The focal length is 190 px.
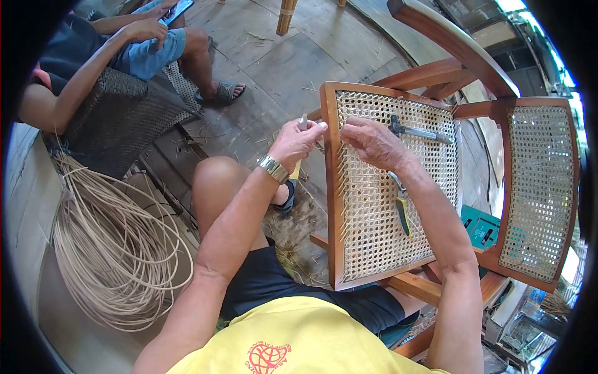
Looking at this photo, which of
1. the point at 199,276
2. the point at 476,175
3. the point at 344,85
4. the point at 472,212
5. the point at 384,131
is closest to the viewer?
the point at 199,276

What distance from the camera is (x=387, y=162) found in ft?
1.030

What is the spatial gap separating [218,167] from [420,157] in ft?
1.591

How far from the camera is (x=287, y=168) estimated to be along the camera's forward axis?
1.090ft

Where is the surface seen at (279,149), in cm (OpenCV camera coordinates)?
(-3.3, -7.7, 30.6)

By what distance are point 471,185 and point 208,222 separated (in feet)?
5.015

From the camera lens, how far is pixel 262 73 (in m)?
0.748

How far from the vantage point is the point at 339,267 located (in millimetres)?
432

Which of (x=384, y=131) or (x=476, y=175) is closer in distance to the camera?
(x=384, y=131)

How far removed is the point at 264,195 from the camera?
320mm

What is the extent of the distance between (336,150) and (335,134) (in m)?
0.035

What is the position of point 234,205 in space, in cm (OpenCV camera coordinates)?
(-10.7, 1.5, 30.5)

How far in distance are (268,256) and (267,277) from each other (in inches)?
2.13

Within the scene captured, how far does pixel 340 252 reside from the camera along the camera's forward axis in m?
0.426

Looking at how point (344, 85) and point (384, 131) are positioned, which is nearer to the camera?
point (384, 131)

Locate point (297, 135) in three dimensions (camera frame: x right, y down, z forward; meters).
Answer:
(-0.003, -0.105, 0.316)

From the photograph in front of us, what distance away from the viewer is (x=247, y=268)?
1.414 ft

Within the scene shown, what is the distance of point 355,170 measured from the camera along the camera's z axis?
406 millimetres

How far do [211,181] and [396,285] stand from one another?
1.767 ft

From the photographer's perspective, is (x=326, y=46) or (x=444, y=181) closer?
(x=444, y=181)

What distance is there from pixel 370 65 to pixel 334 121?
2.482ft

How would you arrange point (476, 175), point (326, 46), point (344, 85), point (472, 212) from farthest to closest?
point (476, 175) → point (472, 212) → point (326, 46) → point (344, 85)

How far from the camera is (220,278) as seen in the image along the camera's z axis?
0.291m
